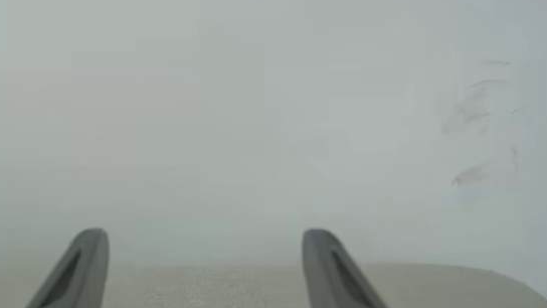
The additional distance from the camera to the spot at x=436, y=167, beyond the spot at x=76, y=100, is 0.091 metres.
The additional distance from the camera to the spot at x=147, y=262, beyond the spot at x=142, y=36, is 0.096 metres.
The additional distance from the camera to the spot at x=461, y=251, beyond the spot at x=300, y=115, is 0.099 metres.
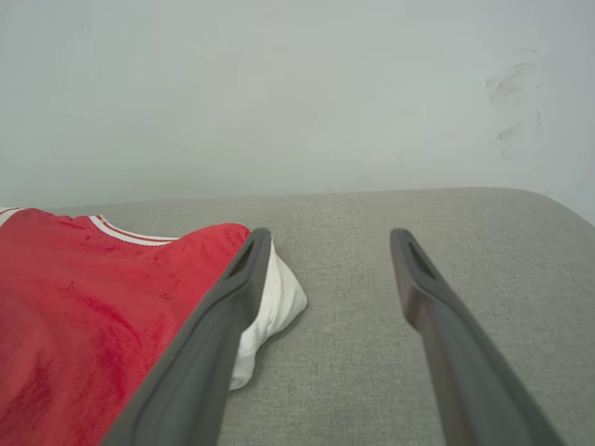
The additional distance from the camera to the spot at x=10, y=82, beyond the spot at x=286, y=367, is 0.371 metres.
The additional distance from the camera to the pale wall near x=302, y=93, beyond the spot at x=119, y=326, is 0.300 metres.
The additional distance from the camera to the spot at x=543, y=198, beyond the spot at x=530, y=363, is 0.210 metres.
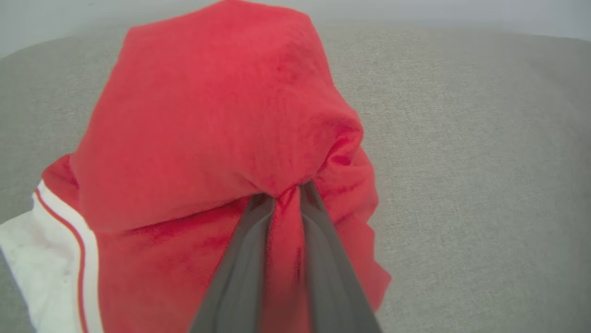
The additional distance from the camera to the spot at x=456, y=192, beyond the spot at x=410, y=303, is 0.039 metres.
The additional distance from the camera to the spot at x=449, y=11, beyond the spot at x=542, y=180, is 0.219 metres.
